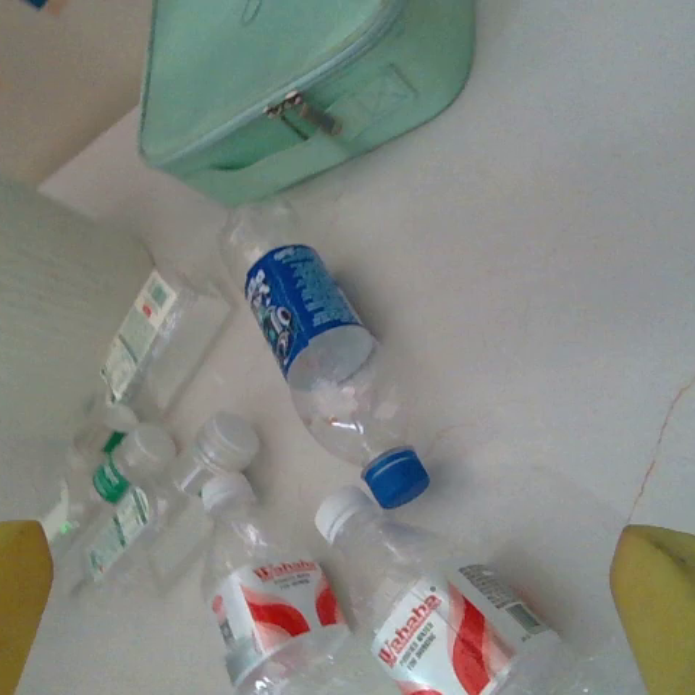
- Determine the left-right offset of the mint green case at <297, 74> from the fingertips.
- Estimate: 2.0 cm to the left.
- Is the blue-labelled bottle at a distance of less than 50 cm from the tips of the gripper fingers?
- yes
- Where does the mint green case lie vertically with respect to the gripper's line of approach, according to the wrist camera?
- Should be 6.6 cm up.
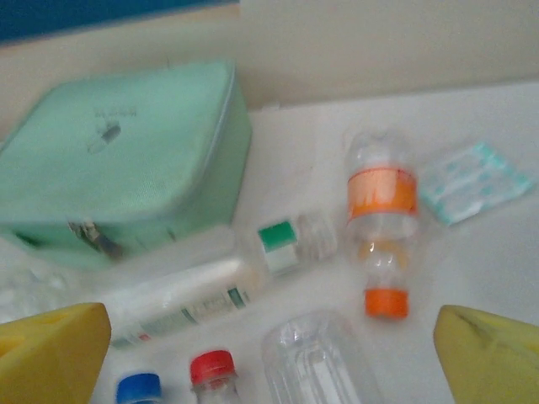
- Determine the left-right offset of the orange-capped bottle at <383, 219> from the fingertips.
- Estimate: 8.6 cm to the right.
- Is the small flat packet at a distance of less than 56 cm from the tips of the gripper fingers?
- yes
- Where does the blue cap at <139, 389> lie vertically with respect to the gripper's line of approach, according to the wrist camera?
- Should be 14.6 cm down.
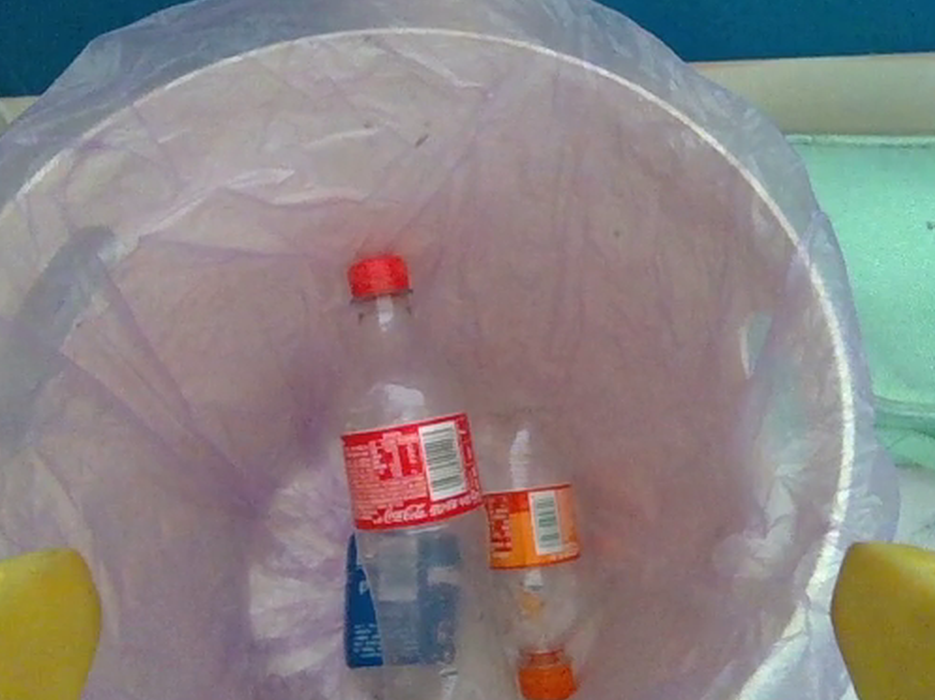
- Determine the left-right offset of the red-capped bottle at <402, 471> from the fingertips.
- Estimate: 2.4 cm to the left.
